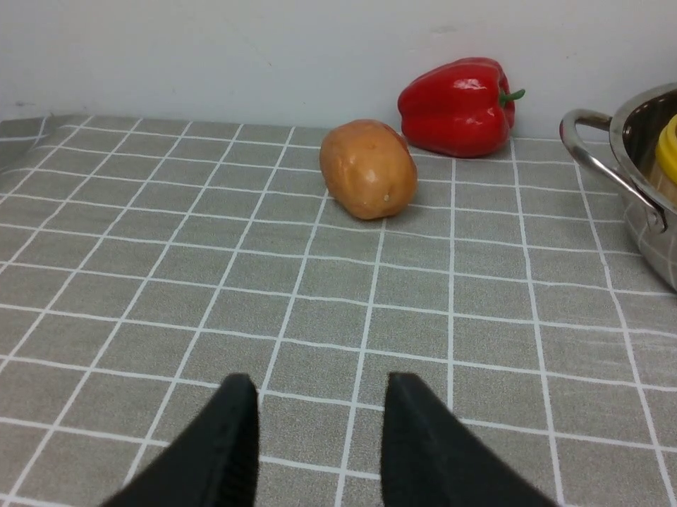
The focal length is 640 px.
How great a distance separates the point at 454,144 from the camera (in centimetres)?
48.7

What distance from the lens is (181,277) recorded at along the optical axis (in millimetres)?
371

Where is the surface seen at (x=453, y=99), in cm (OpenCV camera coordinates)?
(8.4, -11.3, 47.3)

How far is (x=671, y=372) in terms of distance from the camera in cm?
32.3

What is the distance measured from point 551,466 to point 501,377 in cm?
5.2

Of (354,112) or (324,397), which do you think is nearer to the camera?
(324,397)

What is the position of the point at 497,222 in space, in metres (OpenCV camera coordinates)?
(0.105, -0.021, 0.430)

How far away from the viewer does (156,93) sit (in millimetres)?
531

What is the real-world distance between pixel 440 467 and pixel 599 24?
0.477 meters

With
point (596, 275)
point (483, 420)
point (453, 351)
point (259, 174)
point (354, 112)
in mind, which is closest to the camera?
point (483, 420)

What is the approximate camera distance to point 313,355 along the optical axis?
324 mm

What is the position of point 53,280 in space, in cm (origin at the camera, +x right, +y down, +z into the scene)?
(-16.6, 1.6, 36.6)

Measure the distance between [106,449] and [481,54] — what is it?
0.390 m

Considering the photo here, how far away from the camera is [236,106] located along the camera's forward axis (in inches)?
21.09

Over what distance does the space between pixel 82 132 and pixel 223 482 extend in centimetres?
49.7

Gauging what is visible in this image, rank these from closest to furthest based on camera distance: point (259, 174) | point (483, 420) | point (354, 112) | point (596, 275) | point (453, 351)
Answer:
point (483, 420) < point (453, 351) < point (596, 275) < point (259, 174) < point (354, 112)

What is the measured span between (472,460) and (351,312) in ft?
0.877

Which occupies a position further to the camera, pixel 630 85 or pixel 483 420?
pixel 630 85

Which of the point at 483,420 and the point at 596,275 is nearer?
the point at 483,420

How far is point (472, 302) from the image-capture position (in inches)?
14.25

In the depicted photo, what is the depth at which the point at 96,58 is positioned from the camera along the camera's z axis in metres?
0.515

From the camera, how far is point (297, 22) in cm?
49.0

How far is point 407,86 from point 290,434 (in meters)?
0.325
